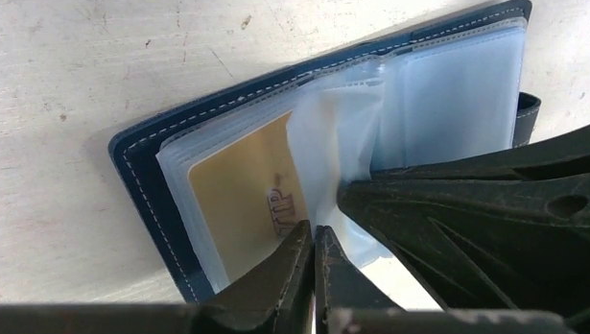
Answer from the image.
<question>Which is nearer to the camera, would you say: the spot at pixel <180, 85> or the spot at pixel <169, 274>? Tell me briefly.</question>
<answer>The spot at pixel <180, 85> is in front.</answer>
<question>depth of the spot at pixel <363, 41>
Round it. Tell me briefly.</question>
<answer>Its depth is about 5 inches.</answer>
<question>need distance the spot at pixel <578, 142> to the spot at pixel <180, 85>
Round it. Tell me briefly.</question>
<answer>Roughly 5 inches.</answer>
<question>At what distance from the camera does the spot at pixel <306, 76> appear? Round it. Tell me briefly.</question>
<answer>5 inches from the camera.</answer>
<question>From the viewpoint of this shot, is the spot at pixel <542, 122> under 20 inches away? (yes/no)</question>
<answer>Yes</answer>
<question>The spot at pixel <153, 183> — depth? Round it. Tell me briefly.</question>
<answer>The spot at pixel <153, 183> sits about 5 inches away.</answer>
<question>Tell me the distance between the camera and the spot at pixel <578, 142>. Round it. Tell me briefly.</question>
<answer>About 5 inches from the camera.</answer>
